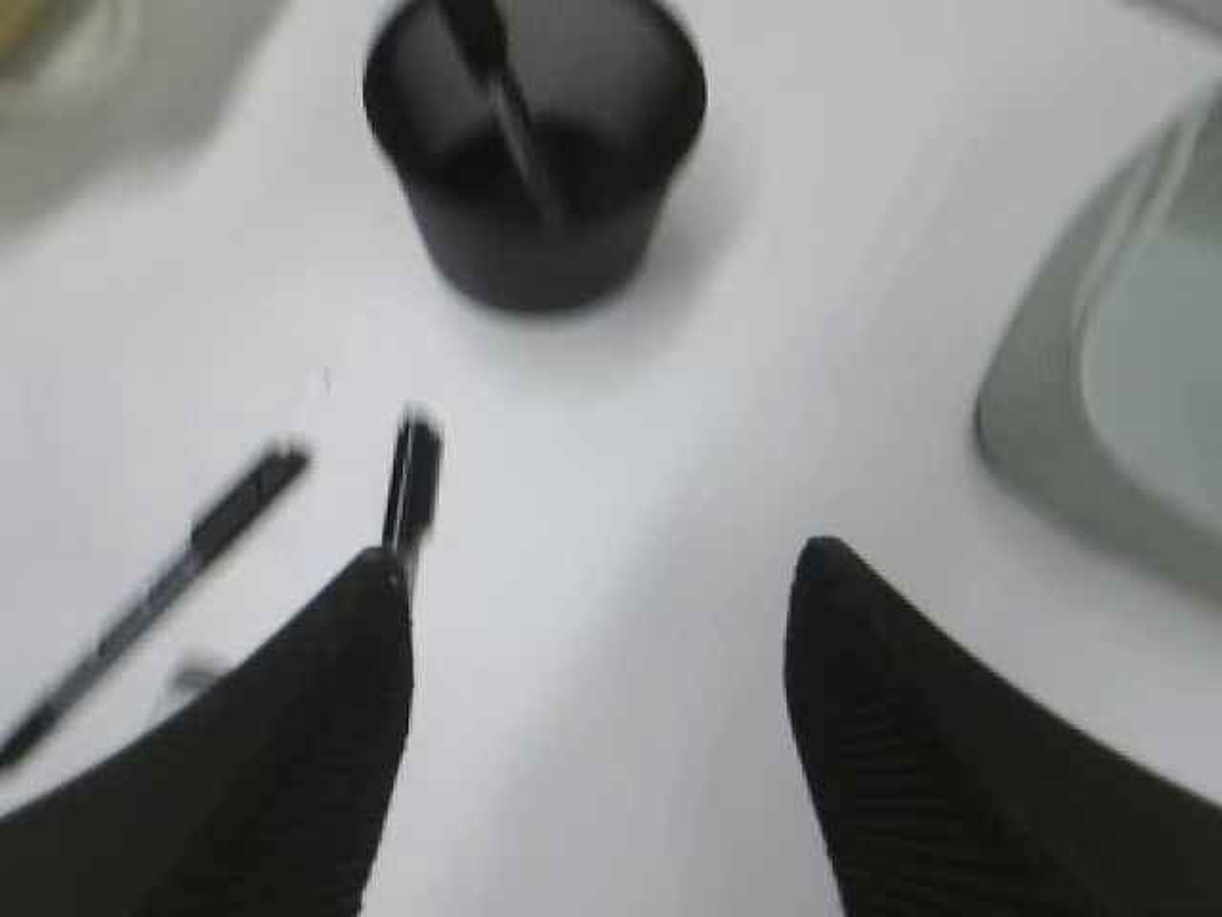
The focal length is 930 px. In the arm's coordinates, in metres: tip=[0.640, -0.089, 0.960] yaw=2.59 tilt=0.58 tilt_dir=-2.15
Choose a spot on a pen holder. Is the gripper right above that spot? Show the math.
Pen holder: at (608, 67)
Spot straight below the gripper: (584, 586)
Gap right in the picture ≈ 0.008 m
Gap up in the picture ≈ 0.165 m
Picture right, in the arm's axes = (cos(yaw), sin(yaw)) = (cos(2.59), sin(2.59)) = (-0.852, 0.524)
Picture up, in the arm's axes = (-sin(yaw), cos(yaw)) = (-0.524, -0.852)
Move = gap right × picture right + gap up × picture up = 0.008 × (-0.852, 0.524) + 0.165 × (-0.524, -0.852) = (-0.093, -0.136) m
New position = tip + move = (0.640, -0.089) + (-0.093, -0.136) = (0.547, -0.225) m
Length of the move = √((-0.093)² + (-0.136)²) = 0.165 m
Lined up (within 0.02 m)? 0.165 ≥ 0.02, so no
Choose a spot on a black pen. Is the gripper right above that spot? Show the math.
Black pen: at (277, 469)
Spot straight below the gripper: (584, 586)
Gap right in the picture ≈ -0.097 m
Gap up in the picture ≈ 0.037 m
Picture right, in the arm's axes = (cos(yaw), sin(yaw)) = (cos(2.59), sin(2.59)) = (-0.852, 0.524)
Picture up, in the arm's axes = (-sin(yaw), cos(yaw)) = (-0.524, -0.852)
Move = gap right × picture right + gap up × picture up = -0.097 × (-0.852, 0.524) + 0.037 × (-0.524, -0.852) = (0.063, -0.082) m
New position = tip + move = (0.640, -0.089) + (0.063, -0.082) = (0.703, -0.171) m
Length of the move = √(0.063² + (-0.082)²) = 0.103 m
Lined up (within 0.02 m)? 0.103 ≥ 0.02, so no
